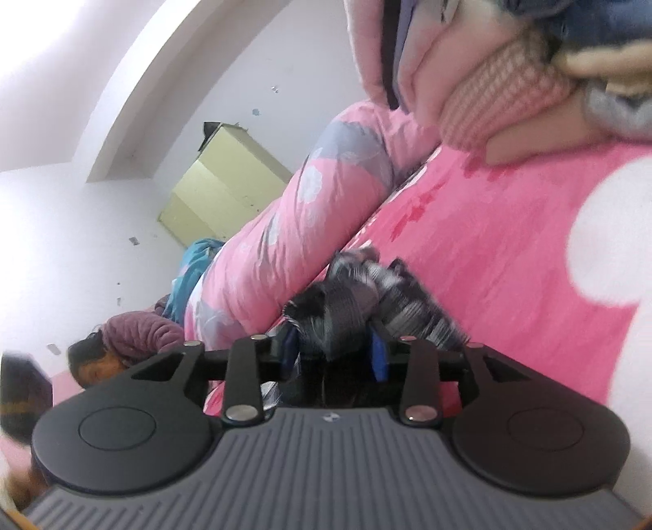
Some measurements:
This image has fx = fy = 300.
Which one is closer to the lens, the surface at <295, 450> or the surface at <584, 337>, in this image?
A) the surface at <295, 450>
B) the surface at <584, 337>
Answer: A
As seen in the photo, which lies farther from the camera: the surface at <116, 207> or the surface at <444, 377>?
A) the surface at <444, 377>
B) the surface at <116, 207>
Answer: B
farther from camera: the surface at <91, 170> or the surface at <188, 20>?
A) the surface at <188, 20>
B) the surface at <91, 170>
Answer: B
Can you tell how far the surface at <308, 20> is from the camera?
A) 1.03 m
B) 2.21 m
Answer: B
